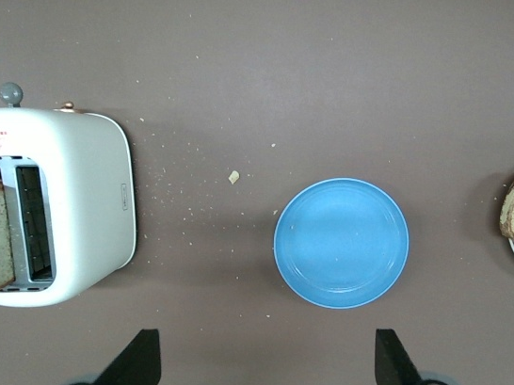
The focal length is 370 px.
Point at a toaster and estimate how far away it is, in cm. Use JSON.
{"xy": [61, 162], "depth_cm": 38.5}
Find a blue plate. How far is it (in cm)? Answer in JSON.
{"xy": [342, 232], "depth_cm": 55.2}
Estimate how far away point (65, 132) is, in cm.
39.6
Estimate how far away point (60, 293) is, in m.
0.403
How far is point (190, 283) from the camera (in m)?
0.571
